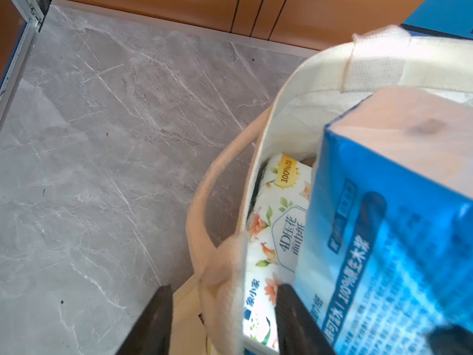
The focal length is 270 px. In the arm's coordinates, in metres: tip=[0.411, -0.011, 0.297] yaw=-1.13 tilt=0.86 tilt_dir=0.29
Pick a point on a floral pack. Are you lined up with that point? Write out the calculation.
Floral pack: at (271, 244)
Spot straight below the gripper: (189, 272)
Gap right in the picture: about 0.045 m
Gap up in the picture: about 0.022 m
Picture right, in the arm's axes = (cos(yaw), sin(yaw)) = (cos(-1.13), sin(-1.13)) = (0.427, -0.904)
Picture up, in the arm's axes = (-sin(yaw), cos(yaw)) = (0.904, 0.427)
Move = gap right * picture right + gap up * picture up = 0.045 * (0.427, -0.904) + 0.022 * (0.904, 0.427) = (0.039, -0.031) m
Target = tip + move = (0.411, -0.011) + (0.039, -0.031) = (0.450, -0.042) m
Distance to move = sqrt(0.039^2 + (-0.031)^2) = 0.050 m
Lined up (within 0.02 m)? 0.050 >= 0.02, so no
